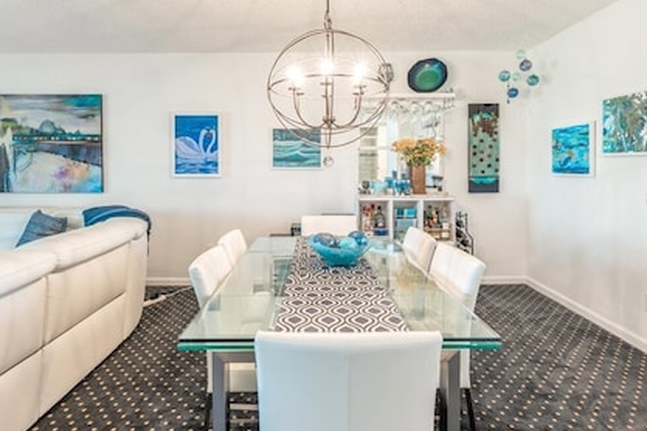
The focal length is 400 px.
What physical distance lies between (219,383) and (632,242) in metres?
3.02

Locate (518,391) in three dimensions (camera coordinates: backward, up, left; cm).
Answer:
(-240, -96, -108)

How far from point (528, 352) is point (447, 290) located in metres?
1.35

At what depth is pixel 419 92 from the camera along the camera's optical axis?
416cm

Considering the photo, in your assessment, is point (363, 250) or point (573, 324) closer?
point (363, 250)

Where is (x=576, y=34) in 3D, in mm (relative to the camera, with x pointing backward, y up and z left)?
(-3386, 1564, -2162)

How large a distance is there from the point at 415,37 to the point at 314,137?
1.40 m

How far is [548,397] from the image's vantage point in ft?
7.65

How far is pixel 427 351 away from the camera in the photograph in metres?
1.08

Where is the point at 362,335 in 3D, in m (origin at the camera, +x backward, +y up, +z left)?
(-1.06, -0.30, -0.10)

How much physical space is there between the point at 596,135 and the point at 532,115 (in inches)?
39.4

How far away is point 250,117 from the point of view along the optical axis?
165 inches

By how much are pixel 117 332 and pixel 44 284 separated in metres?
0.95

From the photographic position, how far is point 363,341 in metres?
1.05

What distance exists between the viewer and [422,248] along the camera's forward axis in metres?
2.48

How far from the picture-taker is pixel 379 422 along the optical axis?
1.12 metres

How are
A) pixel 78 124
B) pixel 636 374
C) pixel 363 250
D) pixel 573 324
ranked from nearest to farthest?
pixel 363 250, pixel 636 374, pixel 573 324, pixel 78 124

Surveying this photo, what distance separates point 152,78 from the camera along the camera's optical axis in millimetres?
4119

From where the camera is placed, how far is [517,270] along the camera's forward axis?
4450 mm

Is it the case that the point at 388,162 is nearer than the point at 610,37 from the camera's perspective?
No

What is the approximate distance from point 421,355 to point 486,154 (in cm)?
366

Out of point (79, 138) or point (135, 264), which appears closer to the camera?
point (135, 264)

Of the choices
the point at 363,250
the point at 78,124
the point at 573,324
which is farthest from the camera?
the point at 78,124
